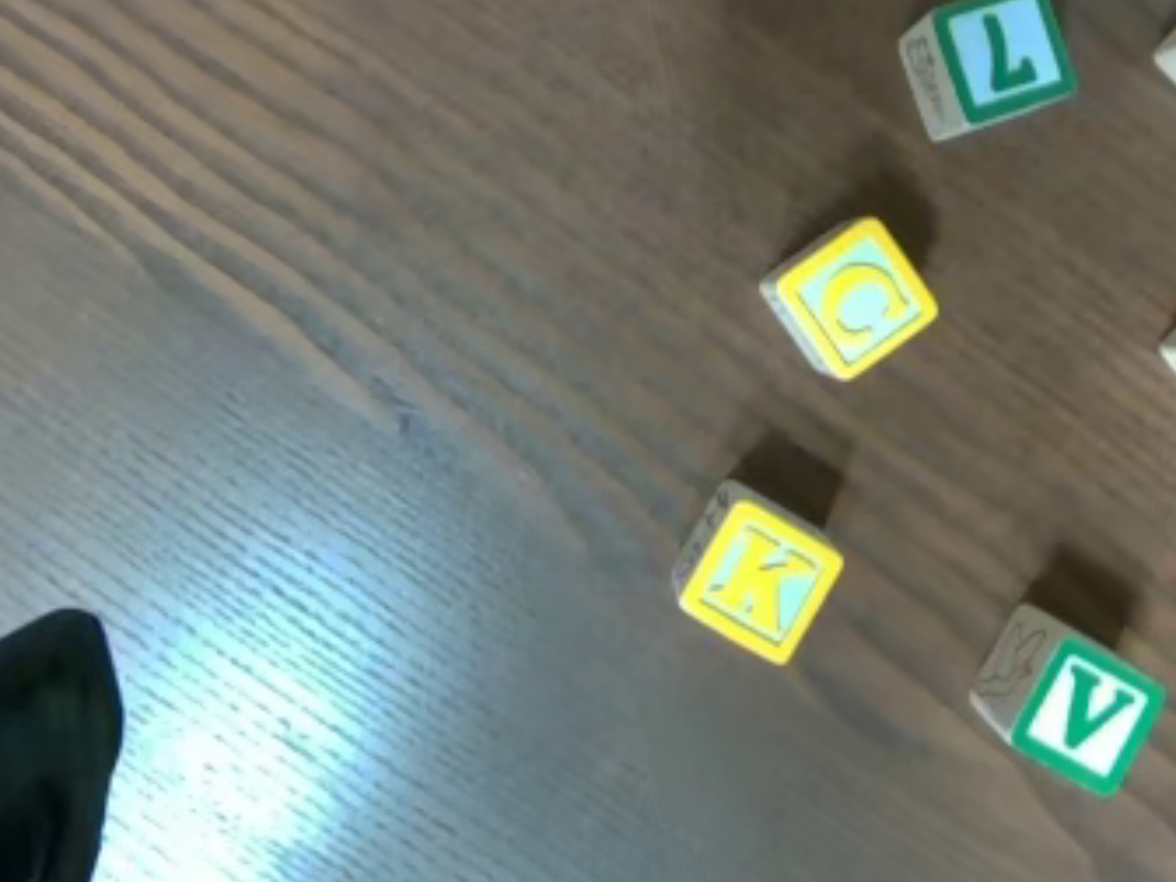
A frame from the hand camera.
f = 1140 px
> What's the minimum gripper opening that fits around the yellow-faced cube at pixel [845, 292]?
About 0.033 metres.
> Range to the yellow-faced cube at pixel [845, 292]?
0.270 metres, roughly.
